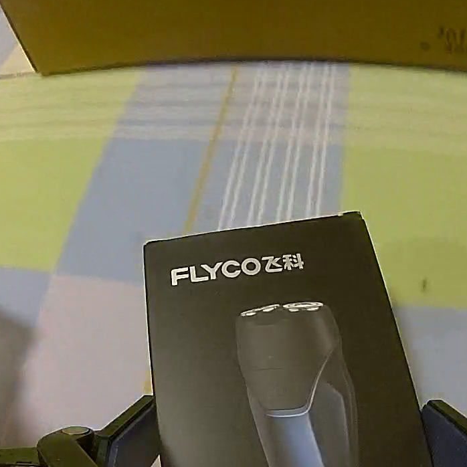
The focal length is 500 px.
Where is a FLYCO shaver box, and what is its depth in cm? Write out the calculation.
Position in the image: (288, 394)
Edge pixels: (158, 413), (410, 378)
Size in the image = √((410 - 158)² + (413 - 378)²) = 254 px
True size ≈ 6.4 cm
Depth = focal length × true size / size in the image = 500 × 6.4 / 254 = 12.6 cm
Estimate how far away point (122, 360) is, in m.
0.23
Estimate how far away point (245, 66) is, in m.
0.32
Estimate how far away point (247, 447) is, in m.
0.12
